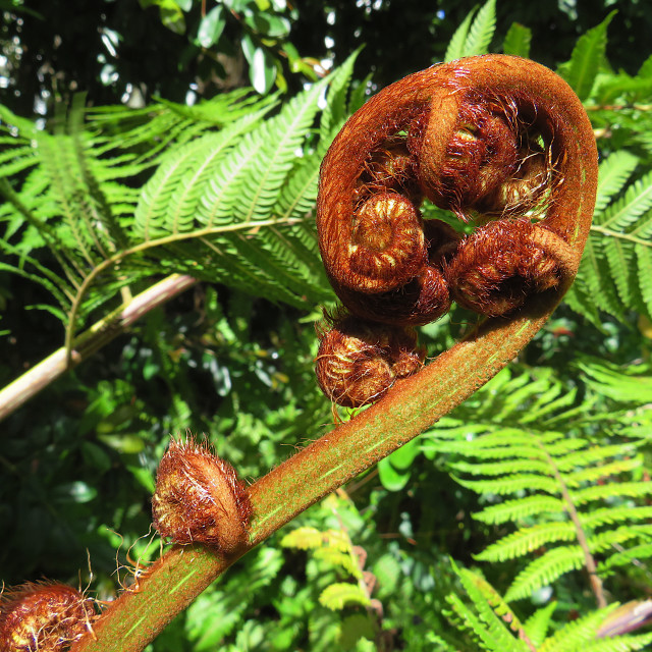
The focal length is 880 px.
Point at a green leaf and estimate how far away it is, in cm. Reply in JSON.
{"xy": [587, 59], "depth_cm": 59.8}
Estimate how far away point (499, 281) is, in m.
0.33
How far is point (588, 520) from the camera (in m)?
0.59
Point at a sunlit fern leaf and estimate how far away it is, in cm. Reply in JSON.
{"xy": [273, 158], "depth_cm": 51.3}
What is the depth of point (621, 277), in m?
0.61
